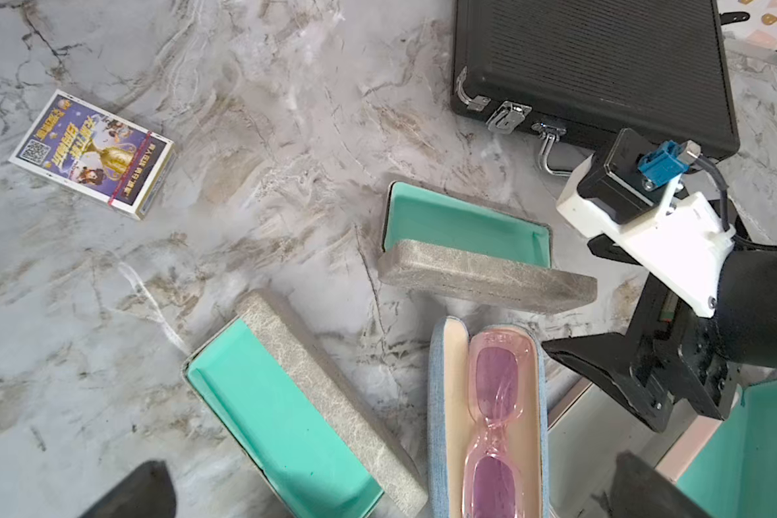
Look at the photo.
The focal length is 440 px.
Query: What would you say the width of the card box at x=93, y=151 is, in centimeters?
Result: It measures about 5.8cm.
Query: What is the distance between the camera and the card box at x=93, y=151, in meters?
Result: I'd say 0.322m.
